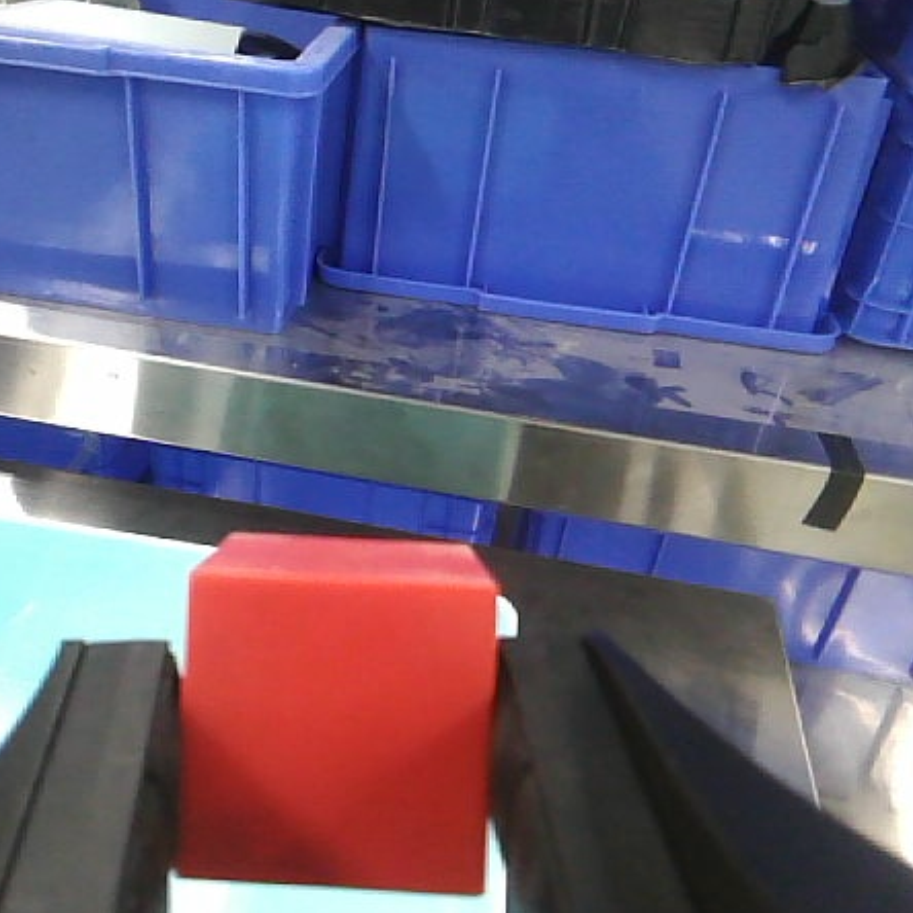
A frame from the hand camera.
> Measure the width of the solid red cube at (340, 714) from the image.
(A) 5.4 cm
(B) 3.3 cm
(B)
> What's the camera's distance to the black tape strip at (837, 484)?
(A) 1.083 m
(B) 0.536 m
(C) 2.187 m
(B)
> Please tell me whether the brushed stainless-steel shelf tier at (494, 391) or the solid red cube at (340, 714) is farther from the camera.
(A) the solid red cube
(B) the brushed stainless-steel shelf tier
(B)
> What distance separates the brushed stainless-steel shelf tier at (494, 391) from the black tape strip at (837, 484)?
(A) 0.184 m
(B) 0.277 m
(A)
